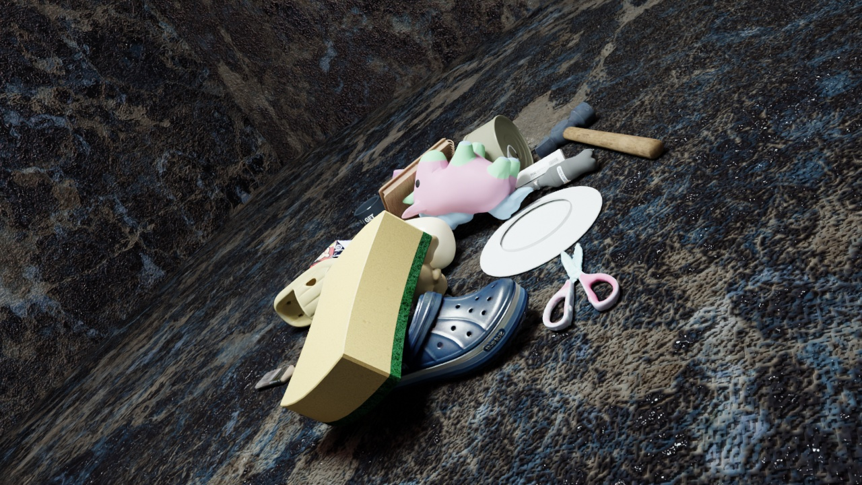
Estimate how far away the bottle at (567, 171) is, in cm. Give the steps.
Endpoints: (529, 184), (593, 152)
Physical span ≈ 11.8 cm
Apparent span = √((593 - 529)² + (184 - 152)²) = 72 px
Focal length ≈ 620 px
Depth = focal length · physical span / apparent span = 620 · 11.8 / 72 = 101.6 cm
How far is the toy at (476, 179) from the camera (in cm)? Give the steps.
Endpoints: (413, 189), (534, 190)
Physical span ≈ 20.8 cm
Apparent span = √((534 - 413)² + (190 - 189)²) = 121 px
Depth = focal length · physical span / apparent span = 620 · 20.8 / 121 = 106.6 cm
